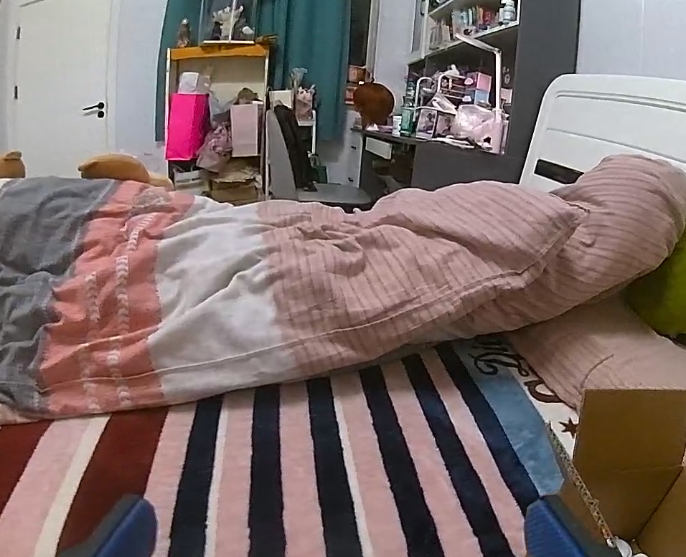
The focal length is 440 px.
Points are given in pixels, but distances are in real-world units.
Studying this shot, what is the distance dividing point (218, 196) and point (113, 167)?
2.005m

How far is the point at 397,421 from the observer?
49.7 cm

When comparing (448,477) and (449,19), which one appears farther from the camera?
(449,19)

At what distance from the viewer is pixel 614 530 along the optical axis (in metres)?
0.304

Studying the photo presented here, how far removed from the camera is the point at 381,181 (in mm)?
2376

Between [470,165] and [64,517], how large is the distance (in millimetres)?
1487

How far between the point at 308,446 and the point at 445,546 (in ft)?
0.601

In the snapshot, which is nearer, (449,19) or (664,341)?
(664,341)

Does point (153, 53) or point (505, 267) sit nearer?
point (505, 267)

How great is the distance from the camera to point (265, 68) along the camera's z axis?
2522mm

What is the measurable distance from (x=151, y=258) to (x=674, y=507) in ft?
2.112

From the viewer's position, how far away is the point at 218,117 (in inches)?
97.45

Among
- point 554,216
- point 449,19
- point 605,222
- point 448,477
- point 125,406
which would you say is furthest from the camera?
point 449,19

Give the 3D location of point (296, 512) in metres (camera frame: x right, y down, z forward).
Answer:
(-0.043, 0.209, 0.354)

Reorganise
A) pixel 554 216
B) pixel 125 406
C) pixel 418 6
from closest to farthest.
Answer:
pixel 125 406
pixel 554 216
pixel 418 6

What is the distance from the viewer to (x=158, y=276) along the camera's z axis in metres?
0.527

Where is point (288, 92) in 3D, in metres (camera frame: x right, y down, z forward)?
(-0.325, -1.153, 2.521)

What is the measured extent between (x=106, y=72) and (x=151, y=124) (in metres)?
0.548

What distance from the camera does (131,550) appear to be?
8.1 cm

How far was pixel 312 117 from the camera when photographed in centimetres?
258.3

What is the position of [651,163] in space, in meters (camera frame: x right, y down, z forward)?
(0.490, -0.216, 0.570)

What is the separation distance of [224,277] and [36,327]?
255mm

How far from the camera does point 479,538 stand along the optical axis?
335 millimetres
